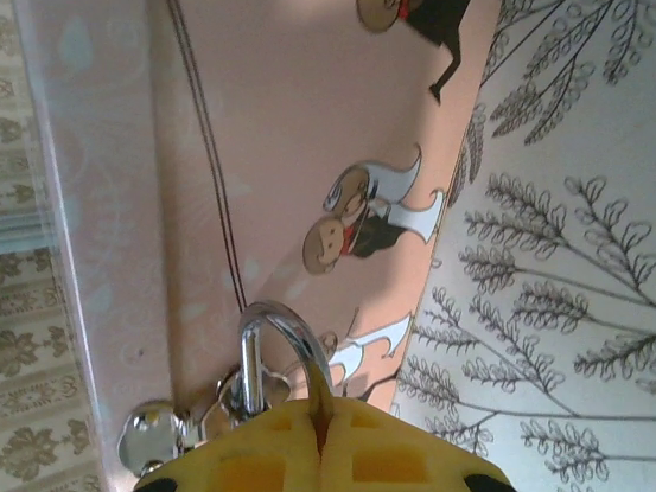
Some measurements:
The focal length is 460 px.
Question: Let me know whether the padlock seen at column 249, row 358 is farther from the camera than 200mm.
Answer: no

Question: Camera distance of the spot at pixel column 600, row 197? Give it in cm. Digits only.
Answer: 9

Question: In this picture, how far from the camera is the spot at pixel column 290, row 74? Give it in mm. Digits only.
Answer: 73

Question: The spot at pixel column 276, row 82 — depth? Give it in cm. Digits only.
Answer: 7

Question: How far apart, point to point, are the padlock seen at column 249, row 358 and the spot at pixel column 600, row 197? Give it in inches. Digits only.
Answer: 3

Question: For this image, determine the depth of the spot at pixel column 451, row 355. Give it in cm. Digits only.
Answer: 12

